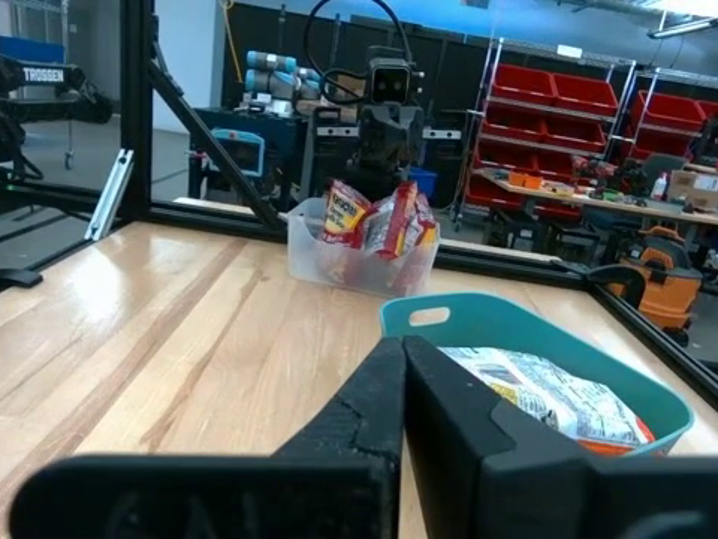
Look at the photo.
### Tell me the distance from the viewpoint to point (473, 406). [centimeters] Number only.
7.1

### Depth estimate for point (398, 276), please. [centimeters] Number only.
59.2

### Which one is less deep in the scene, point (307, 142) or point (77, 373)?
point (77, 373)

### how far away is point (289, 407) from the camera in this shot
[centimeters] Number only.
37.5

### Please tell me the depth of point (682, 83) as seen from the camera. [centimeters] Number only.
441.7

